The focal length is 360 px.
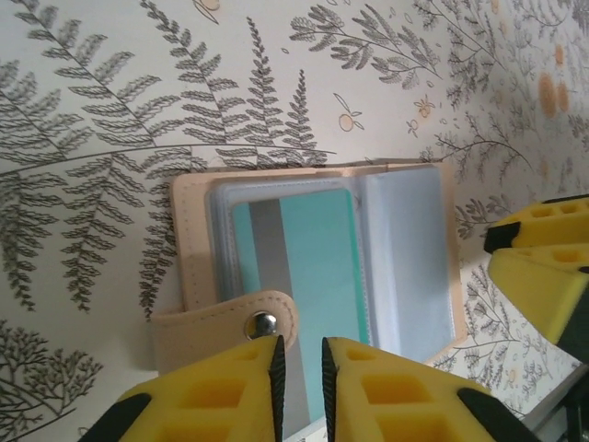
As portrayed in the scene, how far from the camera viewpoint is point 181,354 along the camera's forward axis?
106mm

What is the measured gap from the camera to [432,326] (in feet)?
0.63

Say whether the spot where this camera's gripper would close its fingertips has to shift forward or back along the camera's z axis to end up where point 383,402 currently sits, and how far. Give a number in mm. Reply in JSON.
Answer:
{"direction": "back", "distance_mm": 22}

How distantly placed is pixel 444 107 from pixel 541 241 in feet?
0.30

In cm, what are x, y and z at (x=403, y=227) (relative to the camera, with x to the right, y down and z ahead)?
(5.2, 0.3, 17.6)

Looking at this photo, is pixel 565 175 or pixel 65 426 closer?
pixel 65 426

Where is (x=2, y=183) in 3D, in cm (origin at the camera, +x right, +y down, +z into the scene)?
(-7.5, -1.0, 9.0)

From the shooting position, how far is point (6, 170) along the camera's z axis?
9.0 centimetres

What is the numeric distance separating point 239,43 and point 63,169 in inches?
2.95

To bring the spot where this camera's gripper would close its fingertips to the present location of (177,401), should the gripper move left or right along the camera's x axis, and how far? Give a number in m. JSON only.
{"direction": "left", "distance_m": 0.023}

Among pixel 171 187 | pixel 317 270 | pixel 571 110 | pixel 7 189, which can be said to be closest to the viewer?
pixel 7 189

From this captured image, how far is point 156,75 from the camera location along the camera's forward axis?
113mm

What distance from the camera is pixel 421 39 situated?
0.657 ft

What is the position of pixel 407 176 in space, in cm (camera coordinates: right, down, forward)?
(5.5, -2.3, 17.9)

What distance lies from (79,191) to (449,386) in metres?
0.10

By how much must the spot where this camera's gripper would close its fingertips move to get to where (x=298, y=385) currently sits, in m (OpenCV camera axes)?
(-0.001, 0.027, 0.040)

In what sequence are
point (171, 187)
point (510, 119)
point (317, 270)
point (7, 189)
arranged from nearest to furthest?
point (7, 189)
point (171, 187)
point (317, 270)
point (510, 119)

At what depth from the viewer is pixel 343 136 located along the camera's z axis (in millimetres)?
162

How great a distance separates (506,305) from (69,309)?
0.879 ft

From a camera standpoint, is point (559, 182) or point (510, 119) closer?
point (510, 119)

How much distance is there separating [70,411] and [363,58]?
0.18 meters

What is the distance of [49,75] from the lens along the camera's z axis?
96mm

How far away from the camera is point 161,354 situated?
0.349 ft

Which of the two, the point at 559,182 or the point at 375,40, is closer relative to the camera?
the point at 375,40

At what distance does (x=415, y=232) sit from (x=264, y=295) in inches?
3.85

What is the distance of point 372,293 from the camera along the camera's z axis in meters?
0.16

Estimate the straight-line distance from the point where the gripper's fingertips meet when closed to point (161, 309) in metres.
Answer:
0.05
